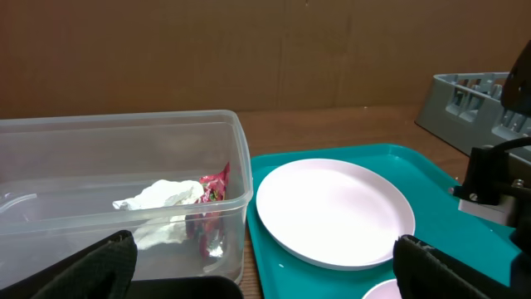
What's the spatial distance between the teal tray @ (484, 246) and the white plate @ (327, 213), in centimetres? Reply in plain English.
The segment joining the teal tray @ (484, 246) and the white plate @ (327, 213) has a length of 18 centimeters.
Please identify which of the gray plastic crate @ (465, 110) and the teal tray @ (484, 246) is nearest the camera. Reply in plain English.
Looking at the gray plastic crate @ (465, 110) and the teal tray @ (484, 246), what sits nearer the lens is the teal tray.
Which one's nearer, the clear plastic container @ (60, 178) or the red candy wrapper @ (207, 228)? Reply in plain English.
Between the clear plastic container @ (60, 178) and the red candy wrapper @ (207, 228), the one closer to the camera is the red candy wrapper.
